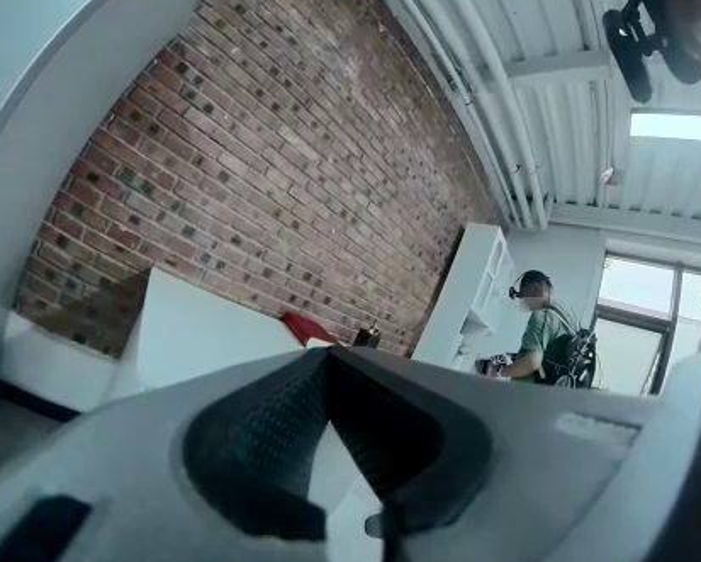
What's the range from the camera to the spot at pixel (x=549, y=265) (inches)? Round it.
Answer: 101 in.
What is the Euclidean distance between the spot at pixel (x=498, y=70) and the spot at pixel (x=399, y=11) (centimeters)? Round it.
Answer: 71 cm.
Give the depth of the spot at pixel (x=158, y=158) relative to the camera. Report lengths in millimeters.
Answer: 642 mm.
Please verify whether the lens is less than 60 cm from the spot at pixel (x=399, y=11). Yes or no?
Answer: No.
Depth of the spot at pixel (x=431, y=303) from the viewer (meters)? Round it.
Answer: 2.05 m.
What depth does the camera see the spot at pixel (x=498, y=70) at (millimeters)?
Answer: 1110 mm.
